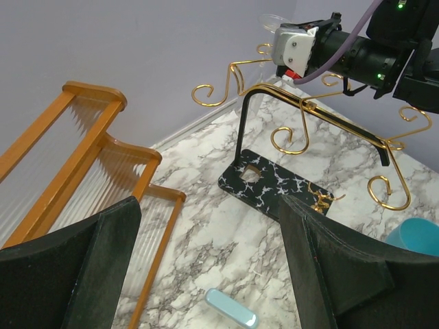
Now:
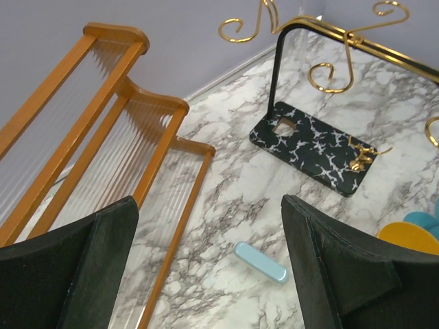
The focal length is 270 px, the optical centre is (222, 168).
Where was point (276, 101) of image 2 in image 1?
[242, 148]
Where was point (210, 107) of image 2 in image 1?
[181, 153]
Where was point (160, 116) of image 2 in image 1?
[134, 164]
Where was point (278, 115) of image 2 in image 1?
[245, 162]
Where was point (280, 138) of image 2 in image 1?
[246, 183]
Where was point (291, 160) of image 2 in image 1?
[257, 205]
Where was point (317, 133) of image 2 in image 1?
[280, 180]
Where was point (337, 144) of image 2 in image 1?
[298, 190]
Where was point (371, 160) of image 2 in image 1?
[328, 205]
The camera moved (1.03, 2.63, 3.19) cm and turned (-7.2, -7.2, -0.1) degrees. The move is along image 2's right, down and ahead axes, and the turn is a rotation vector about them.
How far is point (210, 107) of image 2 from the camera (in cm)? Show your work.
In image 1: (181, 153)
Lens distortion: small
Corrected for the turn = (181, 153) rotated by (7.2, 7.2, 0.1) degrees = (215, 119)
Shift in y = 119 - 107 = 12 px
Pixels from centre = 119 - 168 = -49 px
Depth = (focal length * move down - pixels from centre * move ahead) / shift = (270 * 2.63 - (-49) * 3.19) / 12 = (710.1 - (-156.31)) / 12 = 866.41 / 12 = 72.2 cm
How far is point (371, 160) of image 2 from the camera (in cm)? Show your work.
In image 1: (328, 205)
Lens distortion: small
Corrected for the turn = (328, 205) rotated by (7.2, 7.2, 0.1) degrees = (368, 172)
Shift in y = 172 - 160 = 12 px
Pixels from centre = 172 - 168 = 4 px
Depth = (focal length * move down - pixels from centre * move ahead) / shift = (270 * 2.63 - 4 * 3.19) / 12 = (710.1 - 12.76) / 12 = 697.34 / 12 = 58.1 cm
